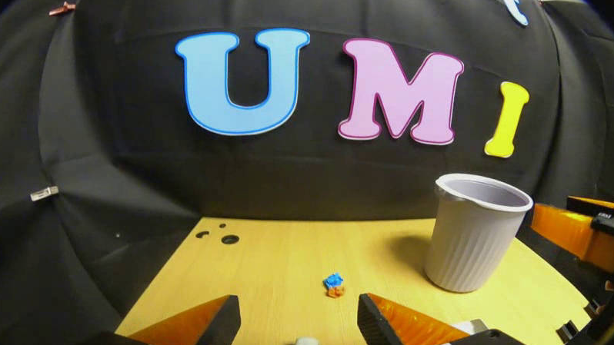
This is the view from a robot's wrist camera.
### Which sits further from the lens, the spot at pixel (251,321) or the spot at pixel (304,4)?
the spot at pixel (304,4)

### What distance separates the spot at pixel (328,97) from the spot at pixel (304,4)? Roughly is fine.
292 mm

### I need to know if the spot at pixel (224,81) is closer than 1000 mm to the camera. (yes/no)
yes

